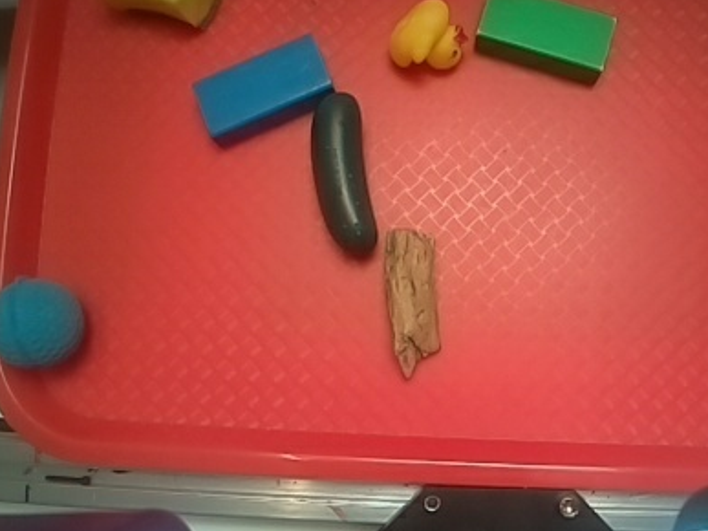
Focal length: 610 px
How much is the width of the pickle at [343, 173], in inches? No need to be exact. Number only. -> 1
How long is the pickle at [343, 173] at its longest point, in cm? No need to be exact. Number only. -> 8
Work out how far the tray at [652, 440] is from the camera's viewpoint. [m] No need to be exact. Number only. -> 0.29
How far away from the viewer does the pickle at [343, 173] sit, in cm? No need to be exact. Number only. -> 28
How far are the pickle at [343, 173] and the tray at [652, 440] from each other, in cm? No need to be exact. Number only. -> 19
